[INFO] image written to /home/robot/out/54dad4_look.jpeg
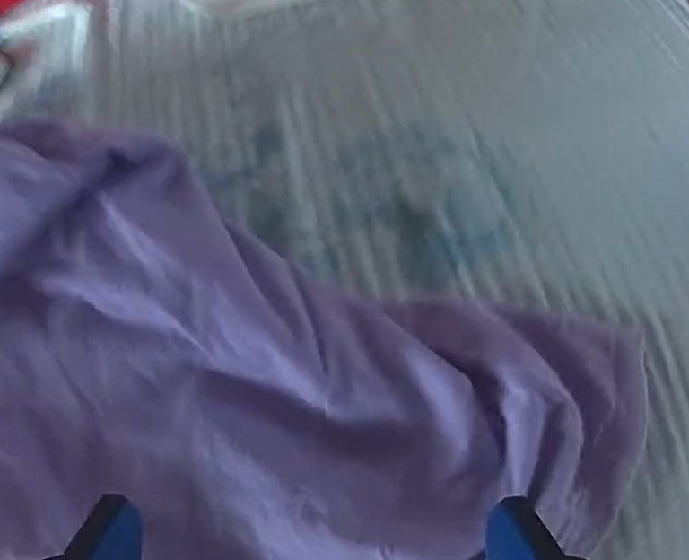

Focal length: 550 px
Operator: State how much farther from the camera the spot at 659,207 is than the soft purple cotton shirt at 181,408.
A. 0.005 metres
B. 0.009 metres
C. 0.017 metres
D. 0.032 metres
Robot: D. 0.032 metres
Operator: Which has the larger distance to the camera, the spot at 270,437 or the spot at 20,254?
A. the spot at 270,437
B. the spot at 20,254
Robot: B. the spot at 20,254
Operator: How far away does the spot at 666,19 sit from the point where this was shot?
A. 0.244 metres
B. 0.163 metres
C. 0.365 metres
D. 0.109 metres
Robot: A. 0.244 metres
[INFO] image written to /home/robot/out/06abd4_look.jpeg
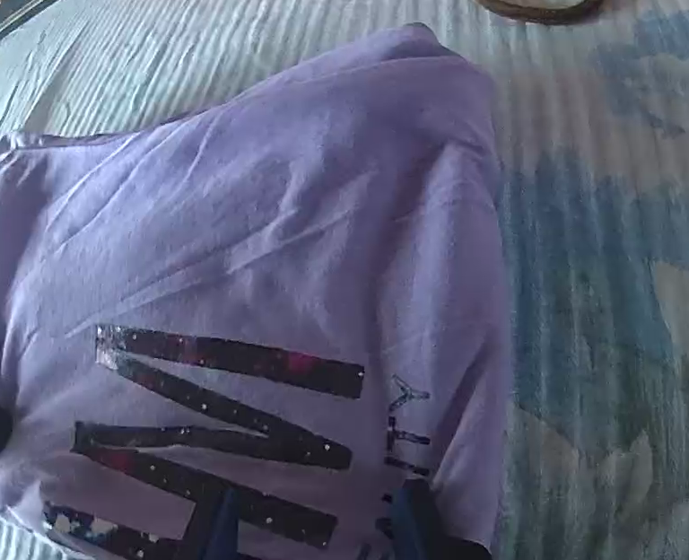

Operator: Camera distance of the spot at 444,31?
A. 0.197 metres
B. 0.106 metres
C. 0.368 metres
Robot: A. 0.197 metres
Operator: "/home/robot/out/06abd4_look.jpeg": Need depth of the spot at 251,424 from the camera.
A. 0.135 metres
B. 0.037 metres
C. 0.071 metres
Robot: A. 0.135 metres
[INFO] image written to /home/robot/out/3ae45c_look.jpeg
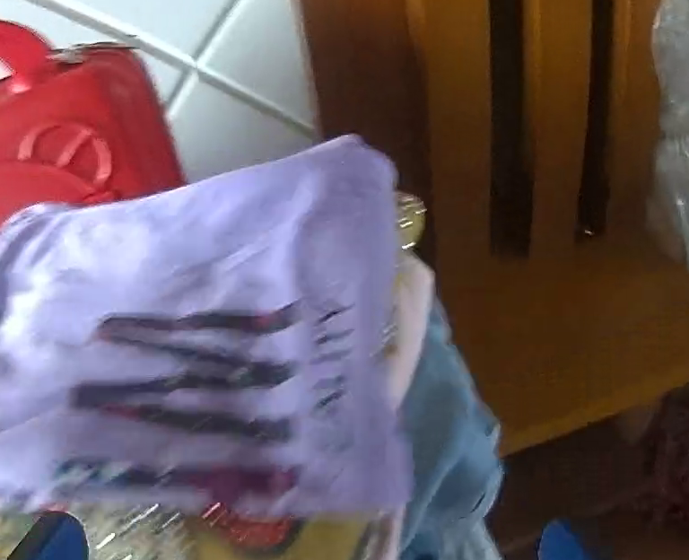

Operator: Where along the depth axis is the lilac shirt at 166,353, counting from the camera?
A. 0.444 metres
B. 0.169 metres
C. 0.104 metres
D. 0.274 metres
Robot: B. 0.169 metres
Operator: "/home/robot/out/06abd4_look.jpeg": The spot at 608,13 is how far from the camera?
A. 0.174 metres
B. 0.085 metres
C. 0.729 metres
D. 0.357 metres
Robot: A. 0.174 metres
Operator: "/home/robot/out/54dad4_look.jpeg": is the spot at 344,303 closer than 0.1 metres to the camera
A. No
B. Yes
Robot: A. No
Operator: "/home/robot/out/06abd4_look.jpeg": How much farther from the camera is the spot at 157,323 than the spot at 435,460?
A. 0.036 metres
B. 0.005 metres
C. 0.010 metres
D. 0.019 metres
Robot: A. 0.036 metres
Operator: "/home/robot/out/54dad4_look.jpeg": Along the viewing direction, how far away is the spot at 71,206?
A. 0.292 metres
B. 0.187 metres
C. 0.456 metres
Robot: B. 0.187 metres
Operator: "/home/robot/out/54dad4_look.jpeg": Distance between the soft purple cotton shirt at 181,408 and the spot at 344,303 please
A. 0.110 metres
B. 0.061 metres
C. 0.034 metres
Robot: B. 0.061 metres
